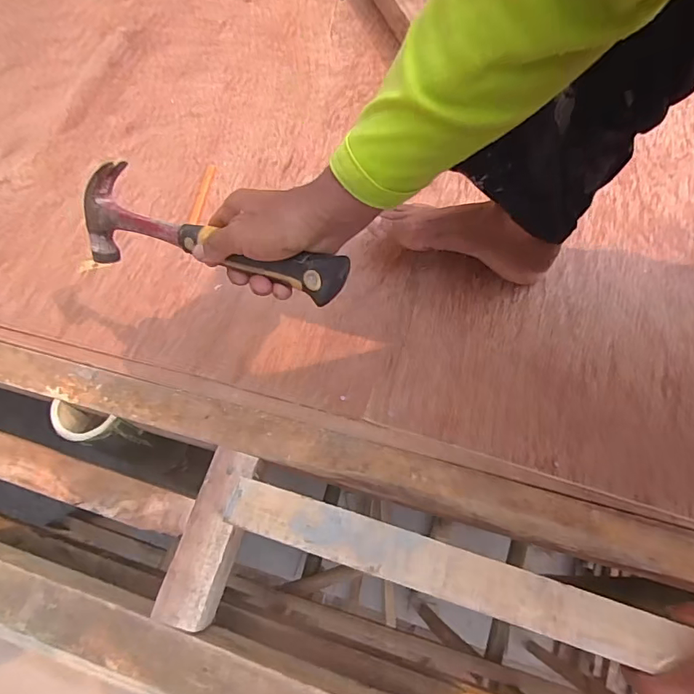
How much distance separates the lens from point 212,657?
0.447m

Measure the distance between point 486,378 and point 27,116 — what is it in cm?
77.0

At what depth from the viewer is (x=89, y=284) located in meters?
0.614

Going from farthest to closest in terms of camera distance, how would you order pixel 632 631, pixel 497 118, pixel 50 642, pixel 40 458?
pixel 40 458 → pixel 50 642 → pixel 632 631 → pixel 497 118

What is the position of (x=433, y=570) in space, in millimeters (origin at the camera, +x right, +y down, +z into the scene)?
(75, 195, 418)

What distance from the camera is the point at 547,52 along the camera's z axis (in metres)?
0.253

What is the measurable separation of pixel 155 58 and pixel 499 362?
0.718 m

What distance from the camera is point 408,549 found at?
42.6 centimetres

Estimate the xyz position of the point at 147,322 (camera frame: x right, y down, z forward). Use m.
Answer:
(-0.242, -0.030, 0.581)

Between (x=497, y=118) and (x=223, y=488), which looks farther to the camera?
(x=223, y=488)

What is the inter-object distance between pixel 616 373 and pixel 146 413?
1.742ft

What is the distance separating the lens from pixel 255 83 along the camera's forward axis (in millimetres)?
742

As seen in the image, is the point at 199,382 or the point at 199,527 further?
the point at 199,382

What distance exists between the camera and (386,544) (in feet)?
1.406

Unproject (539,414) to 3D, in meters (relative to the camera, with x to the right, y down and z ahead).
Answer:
(0.208, 0.073, 0.516)

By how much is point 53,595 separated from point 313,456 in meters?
0.290

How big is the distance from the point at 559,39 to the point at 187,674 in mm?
565

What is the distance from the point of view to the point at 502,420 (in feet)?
1.692

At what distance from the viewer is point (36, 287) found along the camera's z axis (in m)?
0.615

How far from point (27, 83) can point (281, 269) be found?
0.694 meters

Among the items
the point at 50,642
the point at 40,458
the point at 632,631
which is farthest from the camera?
the point at 40,458

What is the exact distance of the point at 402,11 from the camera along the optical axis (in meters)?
0.724

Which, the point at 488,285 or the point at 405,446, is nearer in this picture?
the point at 405,446
